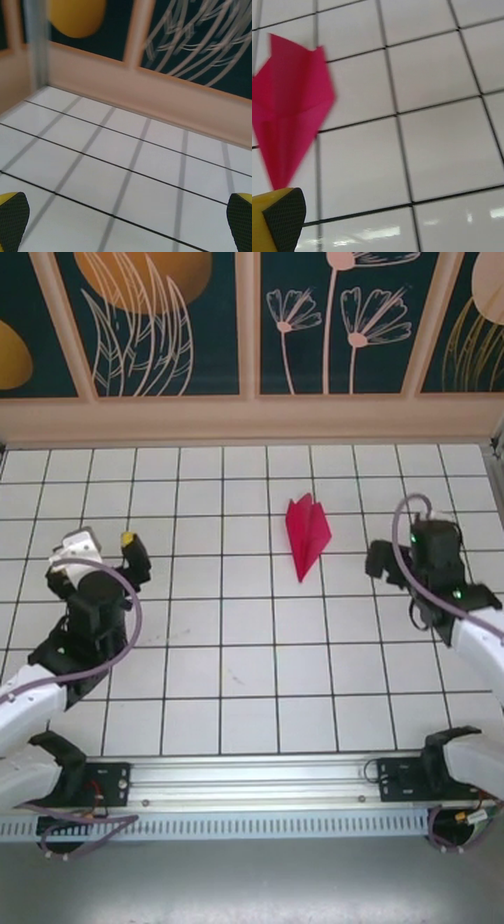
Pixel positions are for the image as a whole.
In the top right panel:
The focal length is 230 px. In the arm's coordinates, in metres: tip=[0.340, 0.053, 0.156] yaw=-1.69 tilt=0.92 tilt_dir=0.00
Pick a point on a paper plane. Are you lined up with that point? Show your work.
Paper plane: pixel (288, 117)
Spot straight below the gripper: (439, 213)
Offset right in the image ≈ -0.173 m
Offset up in the image ≈ 0.110 m
Image right, in the arm's axes = (cos(yaw), sin(yaw)) = (cos(-1.69), sin(-1.69)) = (-0.119, -0.993)
Image up, in the arm's axes = (-sin(yaw), cos(yaw)) = (0.993, -0.119)
Move = offset right × image right + offset up × image up = -0.173 × (-0.119, -0.993) + 0.110 × (0.993, -0.119) = (0.130, 0.159) m
Target = tip + move = (0.340, 0.053) + (0.130, 0.159) = (0.470, 0.212) m
Length of the move = √(0.130² + 0.159²) = 0.205 m
Lined up (within 0.02 m)? 0.205 ≥ 0.02, so no
